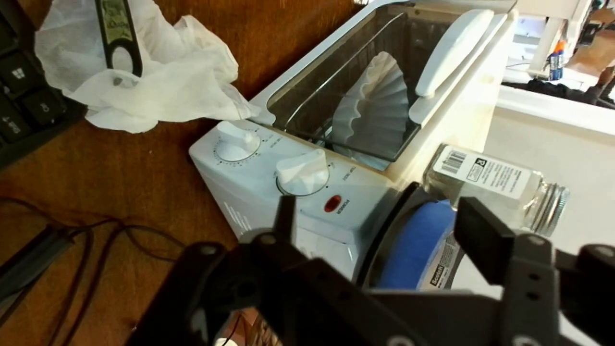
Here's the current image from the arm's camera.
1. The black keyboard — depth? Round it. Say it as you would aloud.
twenty-two centimetres
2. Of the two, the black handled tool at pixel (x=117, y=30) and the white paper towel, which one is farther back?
the white paper towel
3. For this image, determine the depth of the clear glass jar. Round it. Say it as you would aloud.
twenty-seven centimetres
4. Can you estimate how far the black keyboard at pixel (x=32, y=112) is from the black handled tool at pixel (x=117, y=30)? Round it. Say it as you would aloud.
seven centimetres
